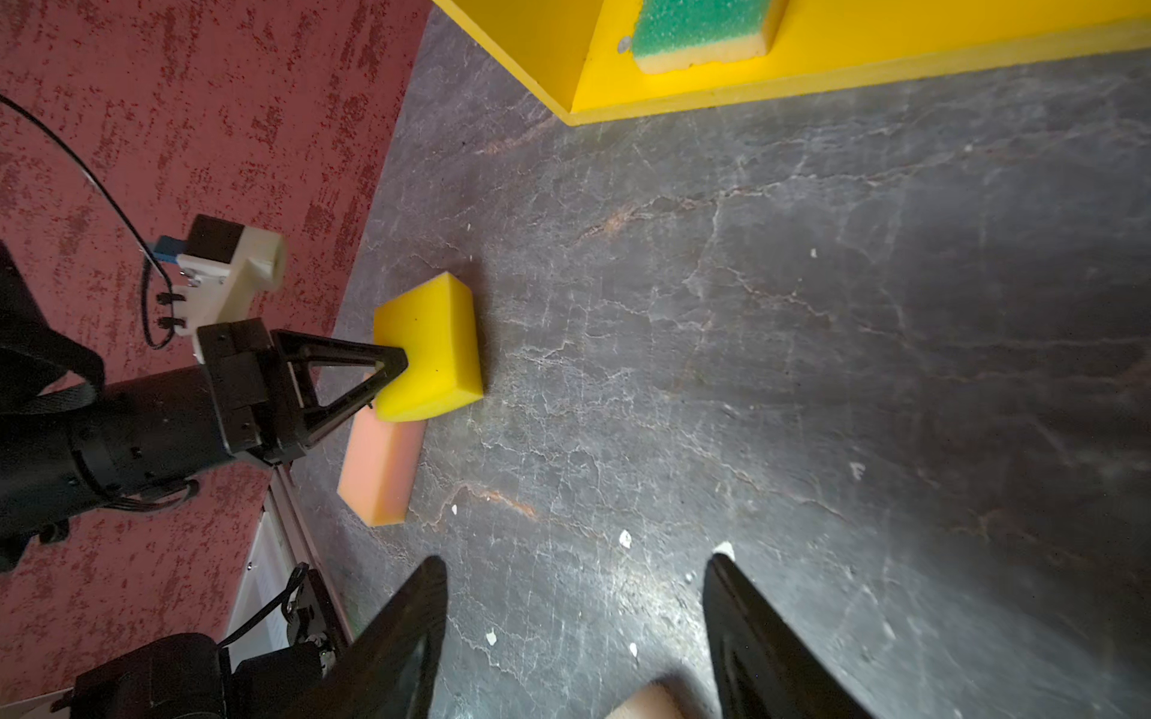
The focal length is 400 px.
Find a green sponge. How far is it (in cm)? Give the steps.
Pixel: (689, 33)
Edges: (633, 37), (773, 37)
Apparent size = 773 - 633 = 140 px
Real size ≈ 6.8 cm
Depth = focal length · real size / apparent size = 400 · 6.8 / 140 = 19.4 cm
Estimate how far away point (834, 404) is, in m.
0.15
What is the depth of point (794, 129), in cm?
17.9
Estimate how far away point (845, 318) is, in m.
0.15
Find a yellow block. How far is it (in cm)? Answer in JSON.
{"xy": [425, 323], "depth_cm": 28.9}
